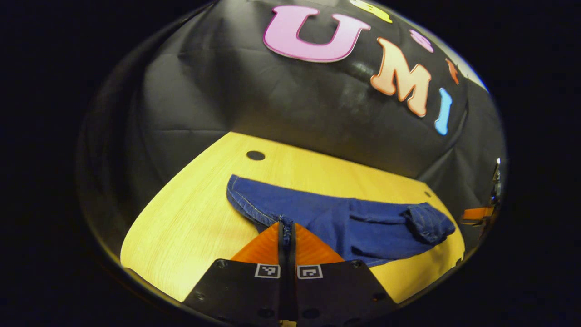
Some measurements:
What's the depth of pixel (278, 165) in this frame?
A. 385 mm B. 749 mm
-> A
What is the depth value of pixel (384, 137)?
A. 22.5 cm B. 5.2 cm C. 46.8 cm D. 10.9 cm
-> C
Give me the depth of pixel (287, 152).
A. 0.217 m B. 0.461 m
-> B
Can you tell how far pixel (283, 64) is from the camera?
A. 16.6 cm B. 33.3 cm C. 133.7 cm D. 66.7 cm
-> B
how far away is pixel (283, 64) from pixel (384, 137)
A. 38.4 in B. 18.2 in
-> B
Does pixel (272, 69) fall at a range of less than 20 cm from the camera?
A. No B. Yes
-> A
